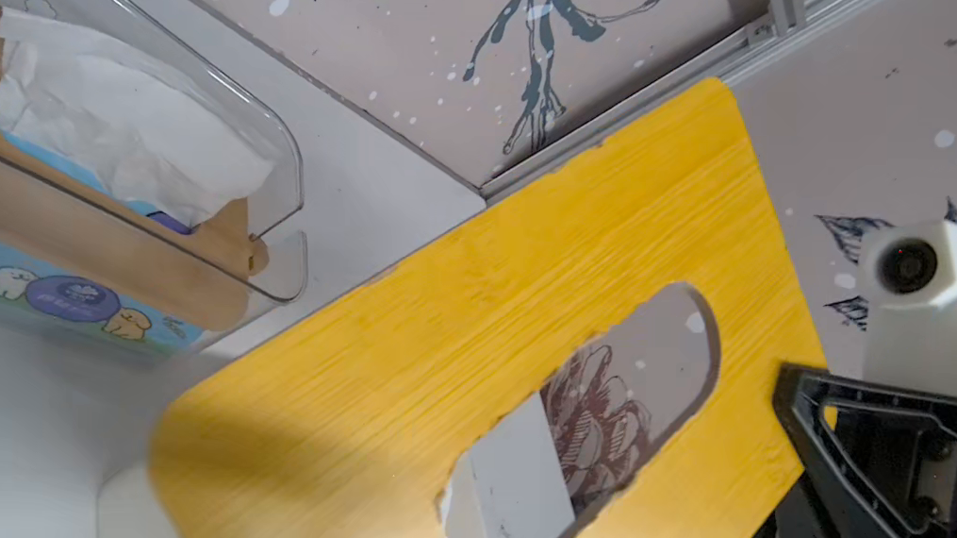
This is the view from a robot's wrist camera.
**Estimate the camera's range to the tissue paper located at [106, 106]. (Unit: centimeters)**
roughly 27.5 cm

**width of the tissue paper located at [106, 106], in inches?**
roughly 2.2 in

